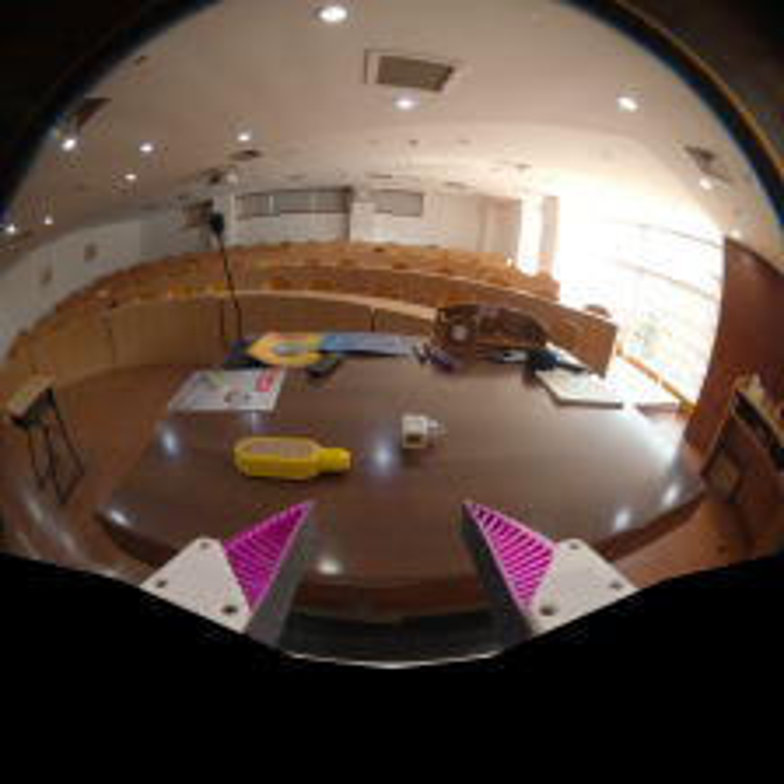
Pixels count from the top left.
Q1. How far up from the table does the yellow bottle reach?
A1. approximately 3.9cm

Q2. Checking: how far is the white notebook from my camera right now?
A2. approximately 75.6cm

